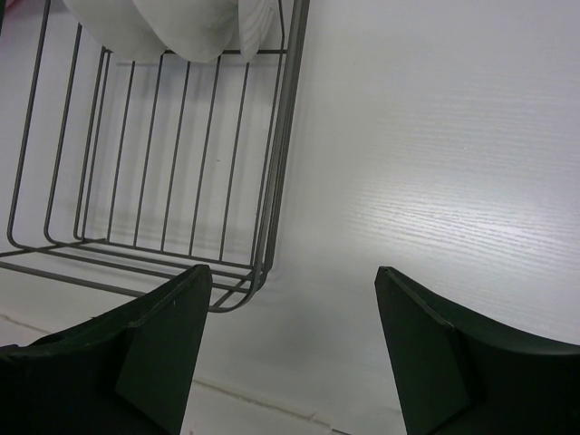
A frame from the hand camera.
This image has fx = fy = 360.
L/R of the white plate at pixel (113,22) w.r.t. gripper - Left.
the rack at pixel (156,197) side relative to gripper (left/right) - Left.
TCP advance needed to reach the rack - 171 millimetres.
